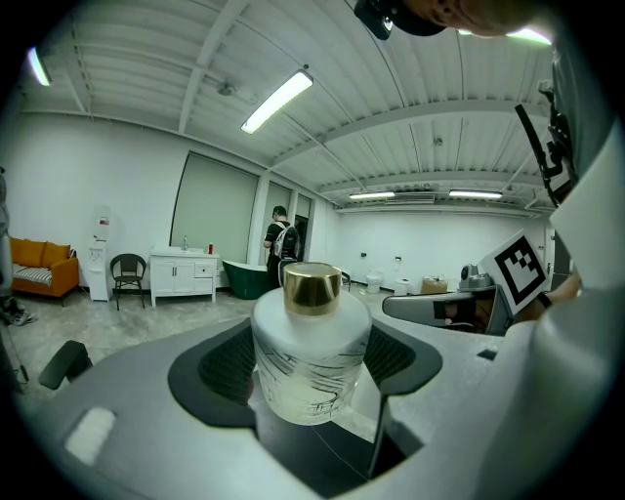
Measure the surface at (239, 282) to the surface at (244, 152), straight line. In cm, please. 250
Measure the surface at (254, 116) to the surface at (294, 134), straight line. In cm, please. 91
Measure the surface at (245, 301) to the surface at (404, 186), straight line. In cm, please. 446
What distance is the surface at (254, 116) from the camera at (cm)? 138
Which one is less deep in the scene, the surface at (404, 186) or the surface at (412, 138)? surface at (412, 138)
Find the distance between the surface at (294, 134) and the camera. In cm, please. 213
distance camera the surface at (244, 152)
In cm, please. 249
